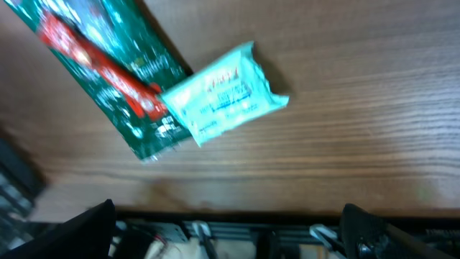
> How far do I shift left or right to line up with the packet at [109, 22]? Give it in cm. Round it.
12 cm to the left
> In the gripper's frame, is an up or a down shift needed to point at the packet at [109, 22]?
up
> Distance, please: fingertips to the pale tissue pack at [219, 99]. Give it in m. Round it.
approximately 0.17 m
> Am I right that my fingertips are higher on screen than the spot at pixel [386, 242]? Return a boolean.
true
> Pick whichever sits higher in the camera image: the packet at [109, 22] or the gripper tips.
the packet at [109, 22]
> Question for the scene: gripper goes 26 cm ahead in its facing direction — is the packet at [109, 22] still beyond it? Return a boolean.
false
